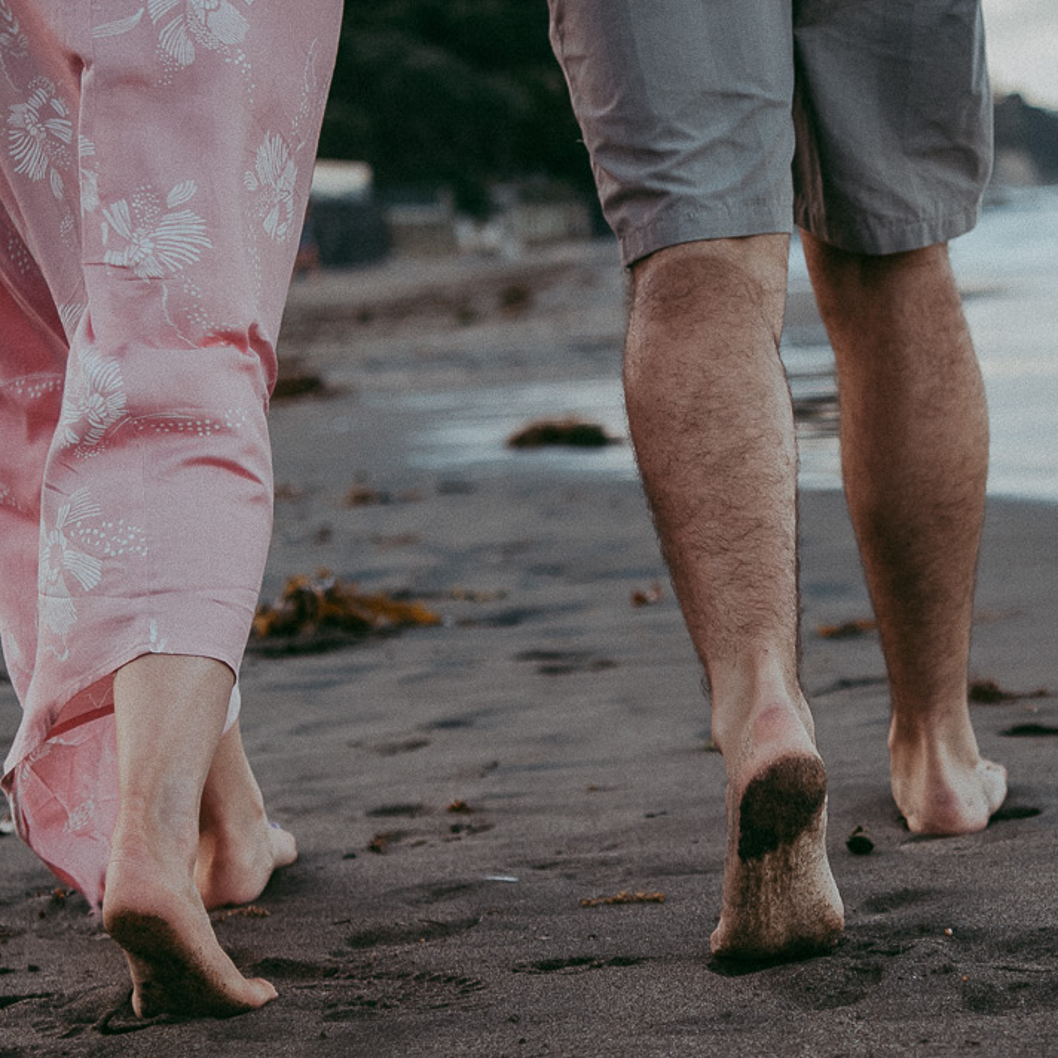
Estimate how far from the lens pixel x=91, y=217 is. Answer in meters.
Its depth is about 1.40m.
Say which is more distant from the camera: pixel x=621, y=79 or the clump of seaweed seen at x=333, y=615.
It would be the clump of seaweed seen at x=333, y=615.
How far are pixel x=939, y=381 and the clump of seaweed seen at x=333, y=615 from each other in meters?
The distance is about 1.18m.
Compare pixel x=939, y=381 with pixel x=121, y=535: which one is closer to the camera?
Pretty sure it's pixel x=121, y=535.
